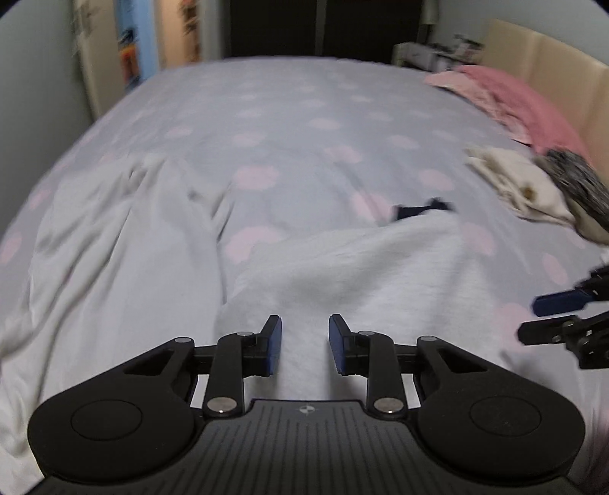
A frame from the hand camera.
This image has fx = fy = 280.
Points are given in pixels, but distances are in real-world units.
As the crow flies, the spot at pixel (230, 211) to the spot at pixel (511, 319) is 385 mm.
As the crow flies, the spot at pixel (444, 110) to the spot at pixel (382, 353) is 924 mm.
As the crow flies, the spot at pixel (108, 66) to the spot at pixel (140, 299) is 1937 mm.
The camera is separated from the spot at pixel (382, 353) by 86 mm.
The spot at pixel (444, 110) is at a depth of 755 mm.
